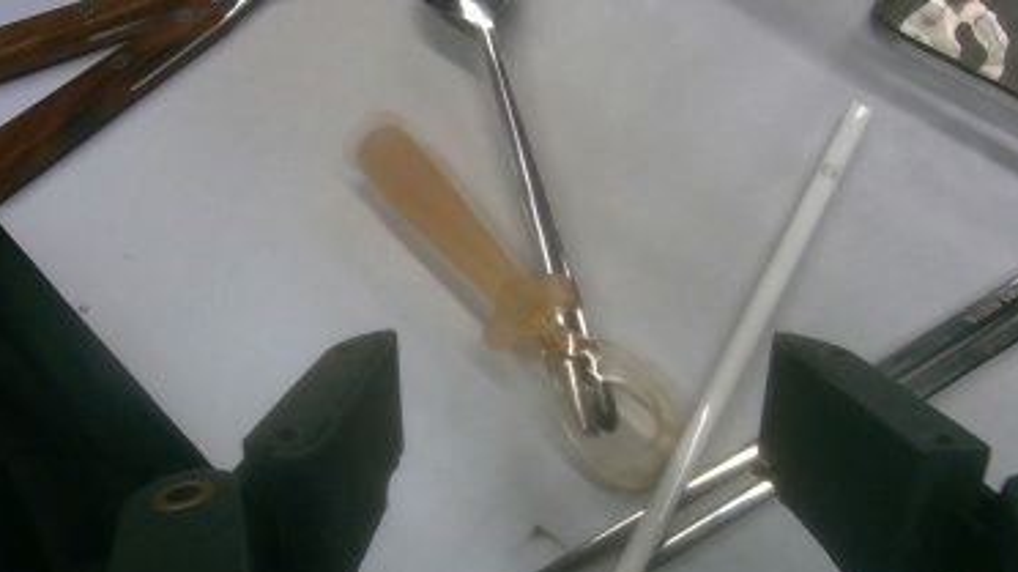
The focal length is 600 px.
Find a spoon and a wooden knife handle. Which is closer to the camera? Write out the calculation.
Spoon: pixel (622, 455), depth ≈ 15.2 cm
Wooden knife handle: pixel (34, 140), depth ≈ 18.6 cm
Comparison: 15.2 < 18.6
Answer: spoon
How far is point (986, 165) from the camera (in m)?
0.177
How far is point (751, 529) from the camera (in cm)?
14.4
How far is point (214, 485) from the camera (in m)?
0.067
